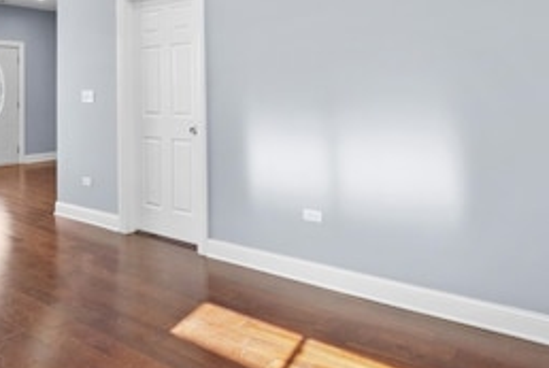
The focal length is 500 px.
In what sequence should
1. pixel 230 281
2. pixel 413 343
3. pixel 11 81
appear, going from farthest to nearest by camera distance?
pixel 11 81
pixel 230 281
pixel 413 343

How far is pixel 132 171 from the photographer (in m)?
4.42

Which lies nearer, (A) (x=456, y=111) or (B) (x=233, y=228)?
(A) (x=456, y=111)

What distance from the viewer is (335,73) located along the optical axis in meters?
3.39

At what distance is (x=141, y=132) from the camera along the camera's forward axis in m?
4.41

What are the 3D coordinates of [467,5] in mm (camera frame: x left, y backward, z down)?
(-1003, -2987, -1014)

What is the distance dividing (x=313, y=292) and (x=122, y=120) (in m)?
2.14

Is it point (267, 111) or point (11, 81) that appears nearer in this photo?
point (267, 111)

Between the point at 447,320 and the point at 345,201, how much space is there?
81 centimetres

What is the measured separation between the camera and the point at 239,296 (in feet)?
10.9

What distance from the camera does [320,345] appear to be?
2.83 metres

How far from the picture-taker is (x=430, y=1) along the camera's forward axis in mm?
3057

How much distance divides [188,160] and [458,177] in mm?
1987

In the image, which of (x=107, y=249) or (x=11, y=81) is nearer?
(x=107, y=249)

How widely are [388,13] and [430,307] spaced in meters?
1.72

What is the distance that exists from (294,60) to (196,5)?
0.95 meters

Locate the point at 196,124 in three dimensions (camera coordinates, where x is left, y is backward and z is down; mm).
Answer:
(646, -3949, -488)

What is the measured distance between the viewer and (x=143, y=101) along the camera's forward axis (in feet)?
14.3

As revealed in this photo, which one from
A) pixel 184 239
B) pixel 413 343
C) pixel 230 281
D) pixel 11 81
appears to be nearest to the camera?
pixel 413 343

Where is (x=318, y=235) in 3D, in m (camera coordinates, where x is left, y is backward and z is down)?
(-0.22, -3.61, 0.30)

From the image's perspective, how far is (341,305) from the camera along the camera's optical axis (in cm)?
338

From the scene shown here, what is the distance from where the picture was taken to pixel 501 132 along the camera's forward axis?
9.95 feet

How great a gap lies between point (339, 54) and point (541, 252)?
1.47 metres
